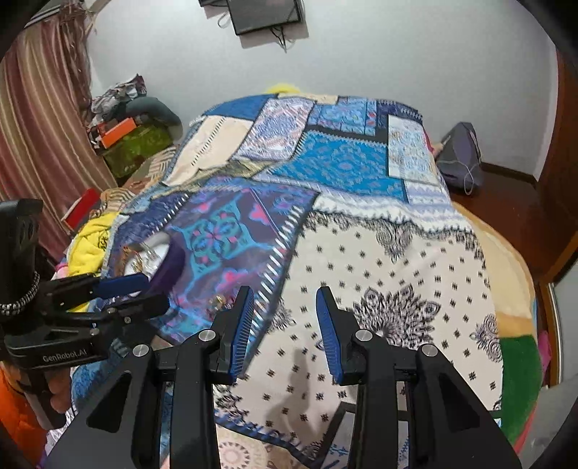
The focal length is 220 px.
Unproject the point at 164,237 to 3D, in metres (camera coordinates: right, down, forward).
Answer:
(-0.151, -0.002, 0.257)

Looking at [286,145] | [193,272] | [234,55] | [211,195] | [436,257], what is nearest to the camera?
[436,257]

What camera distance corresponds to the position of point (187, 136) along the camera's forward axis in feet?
2.02

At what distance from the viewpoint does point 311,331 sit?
0.20m

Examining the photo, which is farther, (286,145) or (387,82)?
(387,82)

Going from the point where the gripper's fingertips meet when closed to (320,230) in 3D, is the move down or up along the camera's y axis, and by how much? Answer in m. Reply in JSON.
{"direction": "up", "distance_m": 0.046}

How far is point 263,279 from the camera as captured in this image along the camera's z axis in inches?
9.20

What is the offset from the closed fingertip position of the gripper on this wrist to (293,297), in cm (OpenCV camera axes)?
(1.0, 2.3, 9.2)

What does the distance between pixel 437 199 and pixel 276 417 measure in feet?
1.30

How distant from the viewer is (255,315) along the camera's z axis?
0.22 meters

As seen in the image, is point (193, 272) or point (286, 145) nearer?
point (193, 272)

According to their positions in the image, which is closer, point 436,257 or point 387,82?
point 436,257

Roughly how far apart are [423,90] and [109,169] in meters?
2.37

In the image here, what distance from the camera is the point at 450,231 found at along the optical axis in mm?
205

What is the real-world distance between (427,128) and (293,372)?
1.54 m

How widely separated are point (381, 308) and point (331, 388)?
0.278ft

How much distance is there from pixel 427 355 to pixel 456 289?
130 mm

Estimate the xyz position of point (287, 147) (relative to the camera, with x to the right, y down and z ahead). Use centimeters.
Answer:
(1.4, -23.5, 53.9)

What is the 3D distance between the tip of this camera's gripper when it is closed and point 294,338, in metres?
0.09

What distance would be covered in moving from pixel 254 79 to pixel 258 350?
58.84 inches

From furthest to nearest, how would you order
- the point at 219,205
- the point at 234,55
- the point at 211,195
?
the point at 234,55
the point at 211,195
the point at 219,205

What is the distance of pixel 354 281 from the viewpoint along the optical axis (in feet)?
0.70

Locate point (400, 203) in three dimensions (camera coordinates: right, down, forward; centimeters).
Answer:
(18.5, -5.5, 31.0)

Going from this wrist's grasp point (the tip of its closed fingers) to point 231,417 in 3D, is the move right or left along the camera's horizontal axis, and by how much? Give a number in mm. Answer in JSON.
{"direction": "left", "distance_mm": 45}

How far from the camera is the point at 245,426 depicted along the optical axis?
13.6cm

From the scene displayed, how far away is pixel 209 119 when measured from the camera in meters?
0.62

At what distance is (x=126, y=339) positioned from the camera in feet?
0.64
